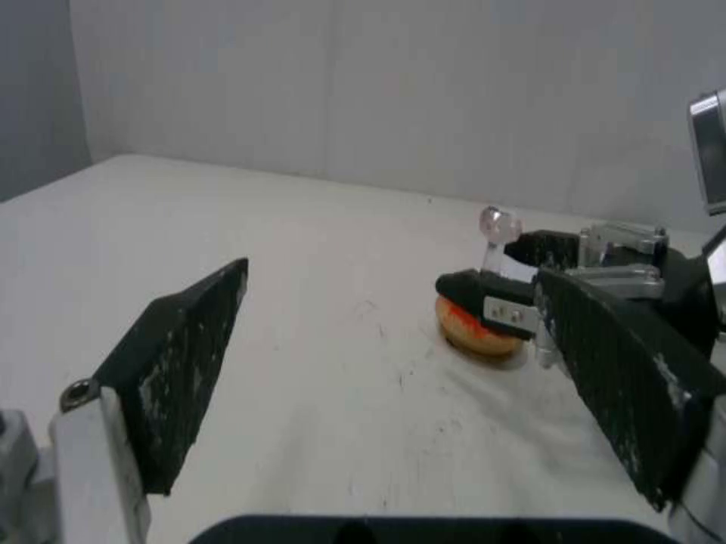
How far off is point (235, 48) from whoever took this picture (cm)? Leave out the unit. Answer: 59.3
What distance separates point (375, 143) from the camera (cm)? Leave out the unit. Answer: 63.5
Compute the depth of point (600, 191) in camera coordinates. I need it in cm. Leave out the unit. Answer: 61.1
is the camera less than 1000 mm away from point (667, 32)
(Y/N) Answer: Y
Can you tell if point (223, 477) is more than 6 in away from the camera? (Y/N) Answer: Y
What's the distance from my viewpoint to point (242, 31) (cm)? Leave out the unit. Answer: 58.4
